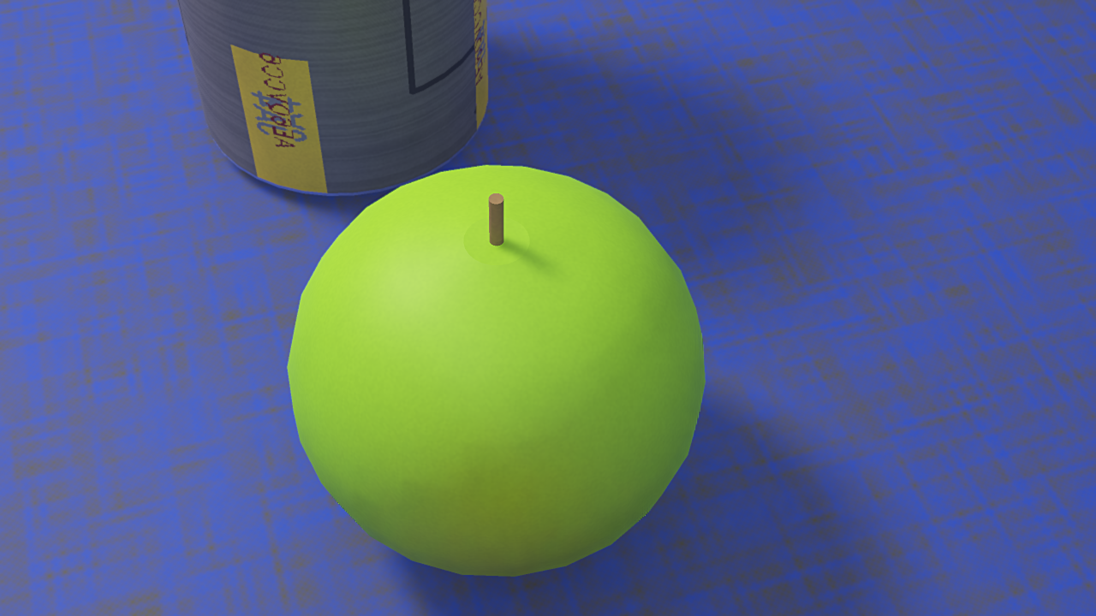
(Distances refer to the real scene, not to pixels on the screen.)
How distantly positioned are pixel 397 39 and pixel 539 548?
0.12 meters

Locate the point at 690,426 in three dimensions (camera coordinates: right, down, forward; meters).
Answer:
(0.026, 0.021, 0.240)

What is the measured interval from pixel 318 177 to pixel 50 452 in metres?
0.09

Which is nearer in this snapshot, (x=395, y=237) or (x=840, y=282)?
(x=395, y=237)

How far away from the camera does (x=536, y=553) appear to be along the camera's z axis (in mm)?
232

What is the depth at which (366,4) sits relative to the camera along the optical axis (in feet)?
0.94

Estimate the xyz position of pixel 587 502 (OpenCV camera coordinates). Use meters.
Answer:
(0.007, 0.033, 0.226)

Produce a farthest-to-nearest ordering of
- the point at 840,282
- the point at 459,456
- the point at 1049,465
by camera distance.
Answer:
the point at 840,282
the point at 1049,465
the point at 459,456

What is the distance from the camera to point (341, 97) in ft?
0.99

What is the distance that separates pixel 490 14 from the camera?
0.38 meters

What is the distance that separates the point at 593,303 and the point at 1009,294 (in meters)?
0.14

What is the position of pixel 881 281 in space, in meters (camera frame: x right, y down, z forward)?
(0.080, -0.006, 0.319)

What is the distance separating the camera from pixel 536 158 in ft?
1.12

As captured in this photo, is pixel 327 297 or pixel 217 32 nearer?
pixel 327 297

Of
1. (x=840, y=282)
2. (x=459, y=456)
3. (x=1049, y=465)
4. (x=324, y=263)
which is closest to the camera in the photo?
(x=459, y=456)

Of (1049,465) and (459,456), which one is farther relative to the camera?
(1049,465)

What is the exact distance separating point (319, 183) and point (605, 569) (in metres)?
0.12

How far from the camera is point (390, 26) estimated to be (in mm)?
292

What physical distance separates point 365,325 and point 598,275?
1.59 inches

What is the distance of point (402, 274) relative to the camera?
0.22 meters

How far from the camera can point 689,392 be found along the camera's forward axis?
0.776ft

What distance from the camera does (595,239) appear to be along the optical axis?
231mm
